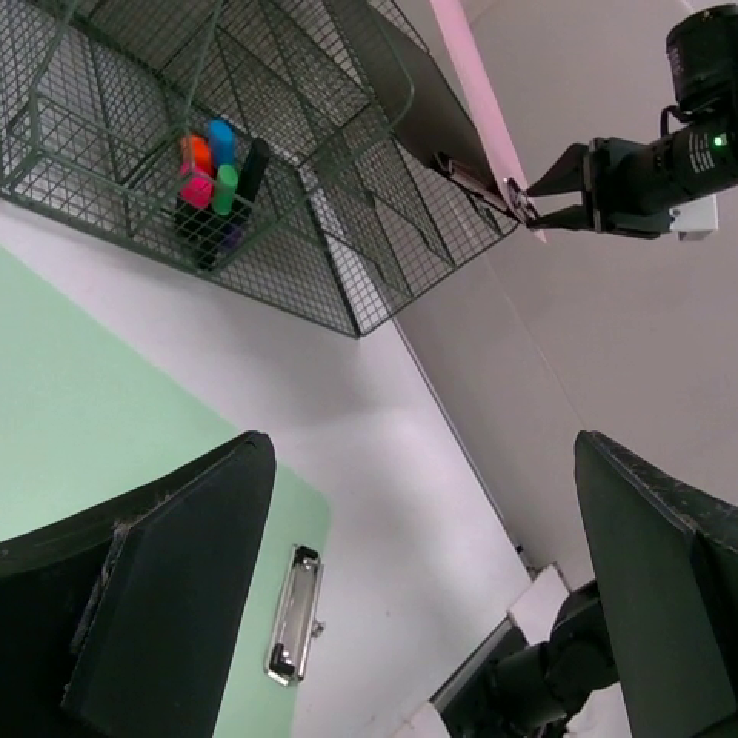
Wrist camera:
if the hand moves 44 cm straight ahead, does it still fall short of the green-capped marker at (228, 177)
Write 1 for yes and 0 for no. 0
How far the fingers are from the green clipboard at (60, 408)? 11 in
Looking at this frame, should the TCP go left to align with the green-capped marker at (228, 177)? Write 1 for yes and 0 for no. 1
